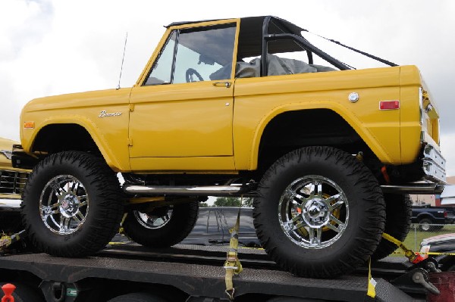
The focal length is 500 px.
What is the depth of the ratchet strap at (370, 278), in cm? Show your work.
Edges: (370, 259), (369, 297)
Real span ≈ 22.9 cm
Span in pixels = √((370 − 369)² + (297 − 259)²) = 38 px
Distance from the camera = focal length × real span / span in pixels = 500 × 22.9 / 38 = 301.3 cm
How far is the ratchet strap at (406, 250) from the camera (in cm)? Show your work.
Edges: (382, 235), (422, 261)
Real span ≈ 42.2 cm
Span in pixels = √((422 − 382)² + (261 − 235)²) = 48 px
Distance from the camera = focal length × real span / span in pixels = 500 × 42.2 / 48 = 439.6 cm
